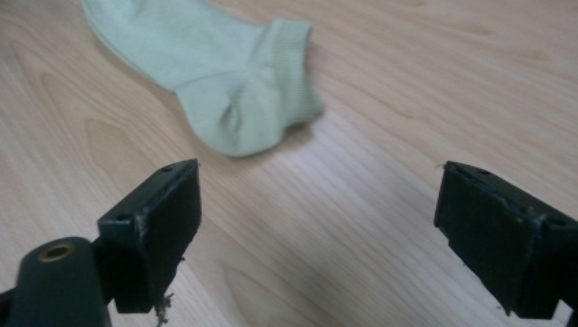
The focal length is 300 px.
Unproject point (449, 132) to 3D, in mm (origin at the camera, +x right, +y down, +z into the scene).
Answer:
(91, -17, 166)

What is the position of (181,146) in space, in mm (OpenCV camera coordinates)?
(-61, -10, 170)

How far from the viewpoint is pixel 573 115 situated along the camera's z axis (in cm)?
16.8

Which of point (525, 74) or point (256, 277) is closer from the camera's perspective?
point (256, 277)

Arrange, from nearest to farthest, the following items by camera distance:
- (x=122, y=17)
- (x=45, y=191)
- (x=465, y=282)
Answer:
(x=465, y=282) → (x=45, y=191) → (x=122, y=17)

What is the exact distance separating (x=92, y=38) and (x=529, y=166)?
293mm

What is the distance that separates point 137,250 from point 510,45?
24.1cm

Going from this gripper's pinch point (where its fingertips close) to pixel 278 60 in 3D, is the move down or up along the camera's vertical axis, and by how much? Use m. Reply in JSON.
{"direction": "up", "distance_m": 0.066}

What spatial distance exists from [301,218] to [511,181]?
0.110 metres

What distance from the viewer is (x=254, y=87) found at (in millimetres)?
178

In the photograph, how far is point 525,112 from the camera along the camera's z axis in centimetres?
17.0

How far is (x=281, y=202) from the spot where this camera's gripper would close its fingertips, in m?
0.044

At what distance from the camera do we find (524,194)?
0.071m

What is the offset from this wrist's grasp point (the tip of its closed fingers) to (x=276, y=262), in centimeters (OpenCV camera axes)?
(-1.5, 4.0, 2.6)

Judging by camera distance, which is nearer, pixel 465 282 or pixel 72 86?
pixel 465 282

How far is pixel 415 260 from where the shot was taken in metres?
0.137

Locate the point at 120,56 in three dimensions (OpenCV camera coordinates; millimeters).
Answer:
(-113, -72, 199)

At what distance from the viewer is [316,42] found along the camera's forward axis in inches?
7.97

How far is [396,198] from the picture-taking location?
151 millimetres

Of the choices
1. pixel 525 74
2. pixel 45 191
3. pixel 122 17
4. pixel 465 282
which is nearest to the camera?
pixel 465 282

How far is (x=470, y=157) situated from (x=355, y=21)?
0.401 ft

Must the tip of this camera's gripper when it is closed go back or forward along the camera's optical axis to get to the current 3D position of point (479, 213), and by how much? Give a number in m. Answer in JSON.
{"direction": "back", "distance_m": 0.036}

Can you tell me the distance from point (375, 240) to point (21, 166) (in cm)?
20.0

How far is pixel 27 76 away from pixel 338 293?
0.792 ft

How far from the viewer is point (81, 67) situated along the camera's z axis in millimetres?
202

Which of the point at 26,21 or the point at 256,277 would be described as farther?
the point at 26,21

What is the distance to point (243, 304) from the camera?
0.131 m
